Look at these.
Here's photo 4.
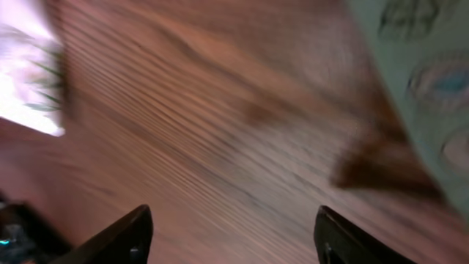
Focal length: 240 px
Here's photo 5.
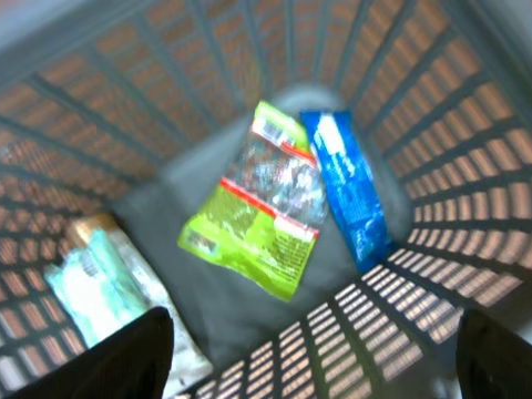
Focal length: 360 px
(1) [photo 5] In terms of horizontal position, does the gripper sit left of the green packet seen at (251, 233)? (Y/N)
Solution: N
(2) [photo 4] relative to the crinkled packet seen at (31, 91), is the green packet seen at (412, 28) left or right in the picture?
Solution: right
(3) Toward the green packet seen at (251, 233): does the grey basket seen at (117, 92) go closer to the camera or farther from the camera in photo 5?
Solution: farther
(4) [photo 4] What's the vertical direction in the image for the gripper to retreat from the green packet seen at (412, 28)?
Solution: down
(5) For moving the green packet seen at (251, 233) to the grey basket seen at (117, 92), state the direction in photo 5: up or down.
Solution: up
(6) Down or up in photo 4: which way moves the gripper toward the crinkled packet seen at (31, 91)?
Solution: up
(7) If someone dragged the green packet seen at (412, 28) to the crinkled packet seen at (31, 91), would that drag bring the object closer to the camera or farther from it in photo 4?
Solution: farther
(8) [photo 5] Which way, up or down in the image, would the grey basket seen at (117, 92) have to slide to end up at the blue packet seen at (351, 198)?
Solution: down
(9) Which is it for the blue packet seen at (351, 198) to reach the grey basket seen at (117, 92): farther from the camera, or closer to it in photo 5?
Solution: closer
